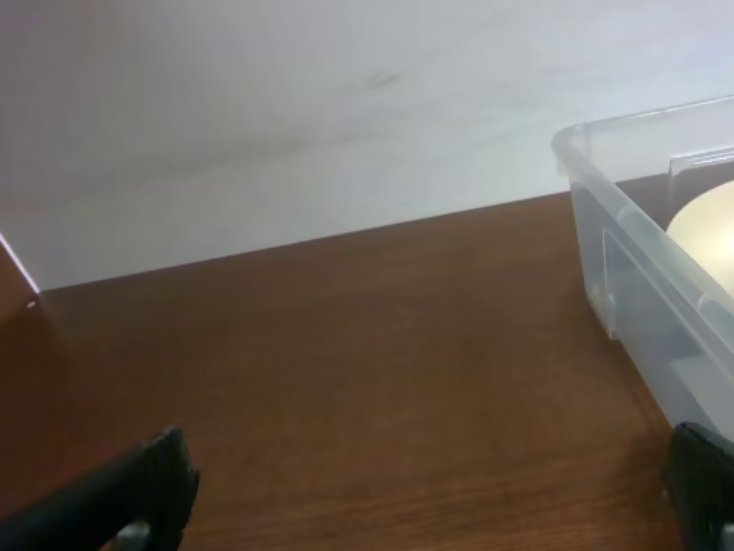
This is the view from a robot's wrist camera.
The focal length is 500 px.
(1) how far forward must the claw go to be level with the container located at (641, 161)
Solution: roughly 312 mm
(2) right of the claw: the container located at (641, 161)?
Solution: yes
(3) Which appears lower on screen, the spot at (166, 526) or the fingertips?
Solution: the spot at (166, 526)
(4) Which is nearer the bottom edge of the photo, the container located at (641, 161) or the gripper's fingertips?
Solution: the gripper's fingertips
